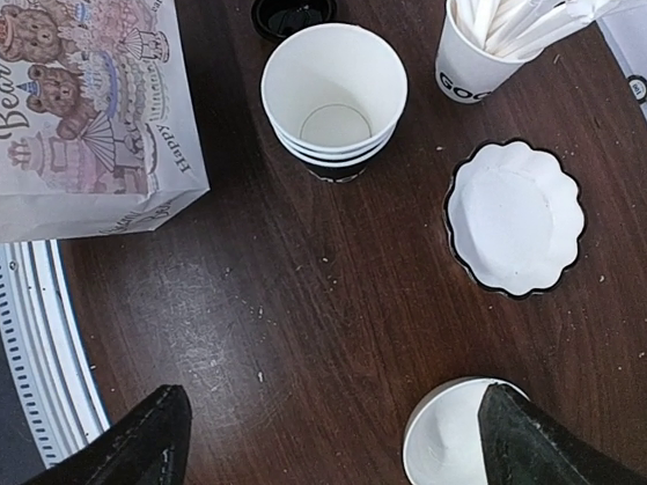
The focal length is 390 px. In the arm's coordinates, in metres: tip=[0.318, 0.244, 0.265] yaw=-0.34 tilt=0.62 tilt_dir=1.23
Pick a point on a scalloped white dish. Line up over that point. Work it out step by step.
Scalloped white dish: at (514, 215)
Spot straight below the gripper: (334, 323)
Gap right in the picture ~ 0.172 m
Gap up in the picture ~ 0.092 m
Picture right, in the arm's axes = (cos(yaw), sin(yaw)) = (cos(-0.34), sin(-0.34)) = (0.943, -0.333)
Picture up, in the arm's axes = (-sin(yaw), cos(yaw)) = (0.333, 0.943)
Move = gap right * picture right + gap up * picture up = 0.172 * (0.943, -0.333) + 0.092 * (0.333, 0.943) = (0.193, 0.029) m
Target = tip + move = (0.318, 0.244) + (0.193, 0.029) = (0.511, 0.273) m
Distance to move = sqrt(0.193**2 + 0.029**2) = 0.195 m
Lined up to begin with (within 0.02 m)? 0.195 >= 0.02, so no
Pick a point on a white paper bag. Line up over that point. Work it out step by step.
White paper bag: at (76, 140)
Spot straight below the gripper: (334, 323)
Gap right in the picture ~ -0.161 m
Gap up in the picture ~ 0.120 m
Picture right, in the arm's axes = (cos(yaw), sin(yaw)) = (cos(-0.34), sin(-0.34)) = (0.943, -0.333)
Picture up, in the arm's axes = (-sin(yaw), cos(yaw)) = (0.333, 0.943)
Move = gap right * picture right + gap up * picture up = -0.161 * (0.943, -0.333) + 0.120 * (0.333, 0.943) = (-0.112, 0.167) m
Target = tip + move = (0.318, 0.244) + (-0.112, 0.167) = (0.206, 0.411) m
Distance to move = sqrt((-0.112)**2 + 0.167**2) = 0.201 m
Lined up to begin with (within 0.02 m)? 0.201 >= 0.02, so no
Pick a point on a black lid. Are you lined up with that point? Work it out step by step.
Black lid: at (291, 7)
Spot straight below the gripper: (334, 323)
Gap right in the picture ~ -0.041 m
Gap up in the picture ~ 0.327 m
Picture right, in the arm's axes = (cos(yaw), sin(yaw)) = (cos(-0.34), sin(-0.34)) = (0.943, -0.333)
Picture up, in the arm's axes = (-sin(yaw), cos(yaw)) = (0.333, 0.943)
Move = gap right * picture right + gap up * picture up = -0.041 * (0.943, -0.333) + 0.327 * (0.333, 0.943) = (0.070, 0.322) m
Target = tip + move = (0.318, 0.244) + (0.070, 0.322) = (0.388, 0.566) m
Distance to move = sqrt(0.070**2 + 0.322**2) = 0.330 m
Lined up (within 0.02 m)? 0.330 >= 0.02, so no
